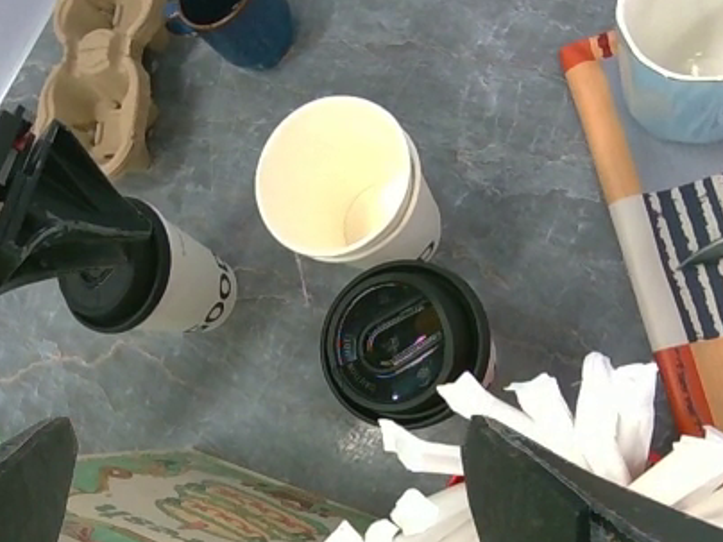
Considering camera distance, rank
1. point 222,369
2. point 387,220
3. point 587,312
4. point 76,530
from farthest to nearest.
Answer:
1. point 222,369
2. point 587,312
3. point 387,220
4. point 76,530

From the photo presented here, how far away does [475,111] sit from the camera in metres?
0.499

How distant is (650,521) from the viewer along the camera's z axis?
0.092m

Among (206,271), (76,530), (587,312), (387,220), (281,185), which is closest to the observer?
(76,530)

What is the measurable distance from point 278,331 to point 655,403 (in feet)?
0.827

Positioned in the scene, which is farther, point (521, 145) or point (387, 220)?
point (521, 145)

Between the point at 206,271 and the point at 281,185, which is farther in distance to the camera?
the point at 206,271

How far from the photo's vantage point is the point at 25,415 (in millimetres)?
581

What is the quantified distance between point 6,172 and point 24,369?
0.343 meters

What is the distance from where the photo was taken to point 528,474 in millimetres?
114

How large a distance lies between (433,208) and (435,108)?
96mm

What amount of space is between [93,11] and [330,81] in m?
0.229

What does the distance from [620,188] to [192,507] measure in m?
0.314

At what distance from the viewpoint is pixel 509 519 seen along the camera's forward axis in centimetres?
12.2

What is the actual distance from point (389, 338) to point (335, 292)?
154 mm

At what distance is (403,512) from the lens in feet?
0.845

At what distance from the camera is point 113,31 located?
55.9cm

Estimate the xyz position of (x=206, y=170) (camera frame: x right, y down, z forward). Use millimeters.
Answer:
(-126, -81, 567)

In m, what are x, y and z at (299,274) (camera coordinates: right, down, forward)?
(-0.046, 0.003, 0.519)

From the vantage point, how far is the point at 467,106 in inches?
19.78

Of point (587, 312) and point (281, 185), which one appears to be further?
point (587, 312)

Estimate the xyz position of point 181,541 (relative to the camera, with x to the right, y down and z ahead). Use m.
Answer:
(-0.085, 0.128, 0.314)

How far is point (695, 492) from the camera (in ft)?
0.795
